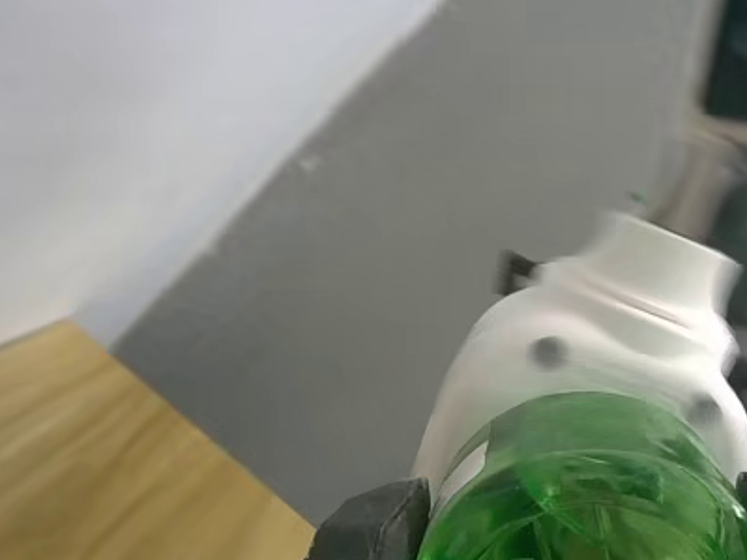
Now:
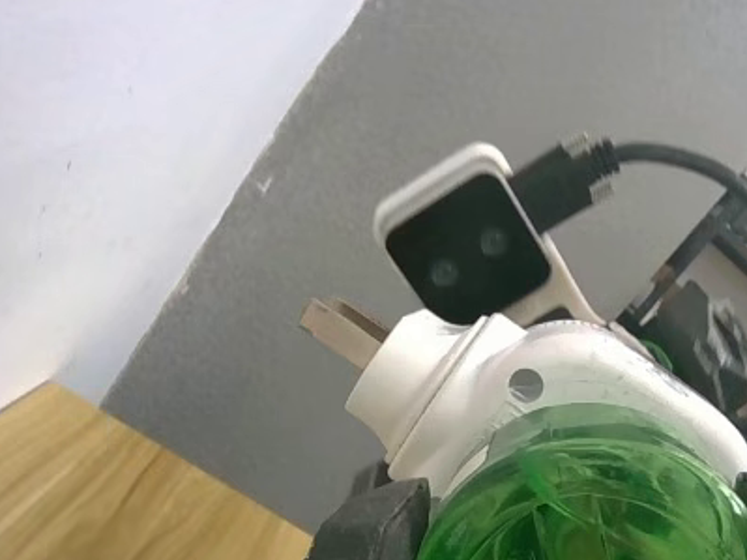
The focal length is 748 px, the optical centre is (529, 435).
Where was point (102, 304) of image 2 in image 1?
[132, 251]
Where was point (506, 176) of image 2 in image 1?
moved
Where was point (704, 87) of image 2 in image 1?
out of view
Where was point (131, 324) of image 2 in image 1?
[153, 278]
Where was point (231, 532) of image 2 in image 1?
[223, 499]
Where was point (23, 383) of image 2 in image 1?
[42, 316]
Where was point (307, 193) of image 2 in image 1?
[349, 178]
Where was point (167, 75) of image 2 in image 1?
[248, 37]
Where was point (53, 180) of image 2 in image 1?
[122, 119]
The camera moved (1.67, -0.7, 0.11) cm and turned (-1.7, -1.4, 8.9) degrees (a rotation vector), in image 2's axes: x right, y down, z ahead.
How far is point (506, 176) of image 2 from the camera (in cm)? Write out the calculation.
Same point in image 1: it moved, so can't triangulate
Depth: about 21.7 cm
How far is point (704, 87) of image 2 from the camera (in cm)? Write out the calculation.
Same point in image 1: out of view, so can't triangulate
Depth: about 62.8 cm
